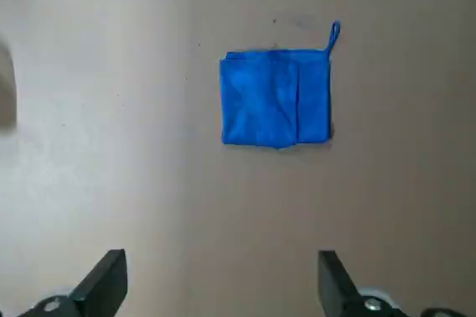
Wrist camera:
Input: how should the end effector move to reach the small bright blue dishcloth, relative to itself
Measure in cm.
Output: 5.9 centimeters right, 8.8 centimeters up, 36.2 centimeters forward
